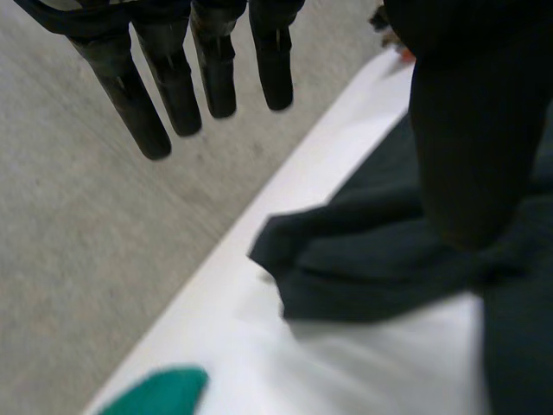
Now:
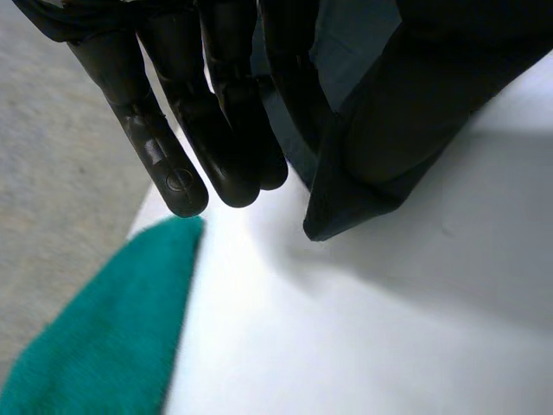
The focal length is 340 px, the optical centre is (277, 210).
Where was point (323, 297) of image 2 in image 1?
out of view
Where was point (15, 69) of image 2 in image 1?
[92, 210]
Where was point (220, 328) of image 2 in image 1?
out of view
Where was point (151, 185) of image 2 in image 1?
[162, 315]
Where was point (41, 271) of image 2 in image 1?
[43, 377]
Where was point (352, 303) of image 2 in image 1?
out of view
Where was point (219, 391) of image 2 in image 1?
out of view
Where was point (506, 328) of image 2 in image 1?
out of view
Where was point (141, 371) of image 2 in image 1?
out of view
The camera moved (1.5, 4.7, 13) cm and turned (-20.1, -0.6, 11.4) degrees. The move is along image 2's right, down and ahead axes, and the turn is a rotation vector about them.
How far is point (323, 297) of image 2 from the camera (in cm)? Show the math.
Same point in image 1: out of view, so can't triangulate
Depth by eye ≈ 15.3 cm
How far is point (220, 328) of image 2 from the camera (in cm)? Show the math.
Same point in image 1: out of view, so can't triangulate
Depth by eye ≈ 20.7 cm
